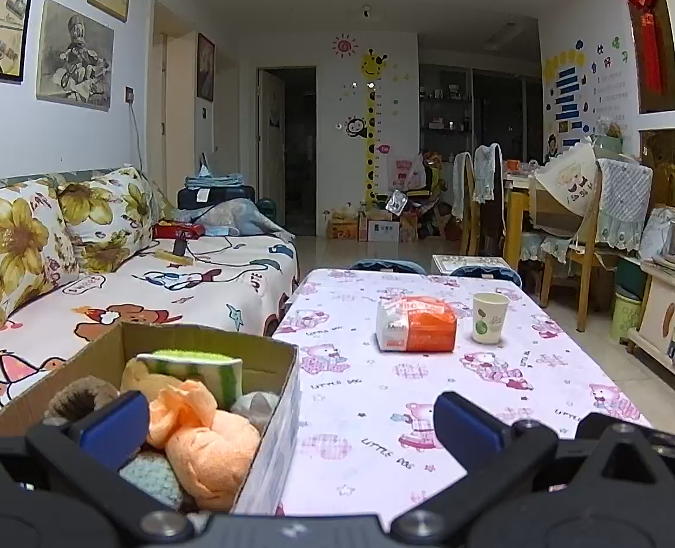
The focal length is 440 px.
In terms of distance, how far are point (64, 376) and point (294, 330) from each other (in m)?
0.435

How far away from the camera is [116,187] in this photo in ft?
4.450

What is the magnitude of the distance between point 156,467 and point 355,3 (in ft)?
11.786

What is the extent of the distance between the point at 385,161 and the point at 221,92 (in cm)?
159.3

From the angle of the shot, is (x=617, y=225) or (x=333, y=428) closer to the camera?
(x=333, y=428)

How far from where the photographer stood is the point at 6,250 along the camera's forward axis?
31.00 inches

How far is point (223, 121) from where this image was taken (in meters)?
3.532

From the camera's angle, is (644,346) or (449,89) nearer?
(644,346)

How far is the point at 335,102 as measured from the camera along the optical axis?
386.4cm

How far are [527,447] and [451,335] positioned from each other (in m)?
0.564

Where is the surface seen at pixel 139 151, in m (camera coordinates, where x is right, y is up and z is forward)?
(-0.984, 0.630, 1.995)

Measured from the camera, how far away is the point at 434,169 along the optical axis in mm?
3928

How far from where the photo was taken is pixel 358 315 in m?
0.787

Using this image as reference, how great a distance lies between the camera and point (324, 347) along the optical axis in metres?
0.646

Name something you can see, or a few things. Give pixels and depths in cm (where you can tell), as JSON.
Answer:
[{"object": "brown ring", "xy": [79, 398]}, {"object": "table", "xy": [414, 409], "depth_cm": 48.1}, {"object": "paper cup", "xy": [490, 318], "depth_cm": 66.3}, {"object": "cardboard box", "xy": [279, 409], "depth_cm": 29.2}, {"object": "orange plush", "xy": [202, 439], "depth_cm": 25.7}]

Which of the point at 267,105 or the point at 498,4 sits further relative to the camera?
the point at 267,105

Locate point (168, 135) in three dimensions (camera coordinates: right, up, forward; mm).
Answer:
(-1124, 948, 2709)

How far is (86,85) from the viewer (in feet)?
4.796
